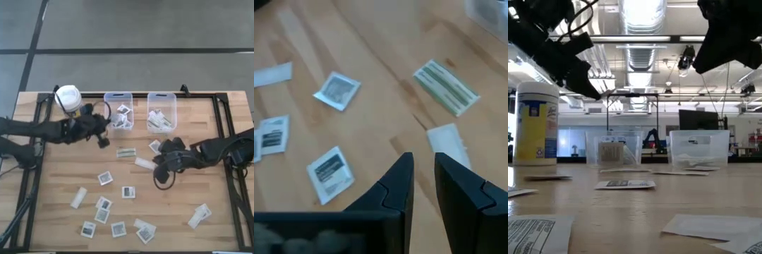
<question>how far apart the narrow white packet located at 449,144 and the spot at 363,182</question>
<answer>0.113 m</answer>
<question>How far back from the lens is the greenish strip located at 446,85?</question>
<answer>0.290 m</answer>
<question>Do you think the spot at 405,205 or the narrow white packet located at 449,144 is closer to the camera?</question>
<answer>the spot at 405,205</answer>
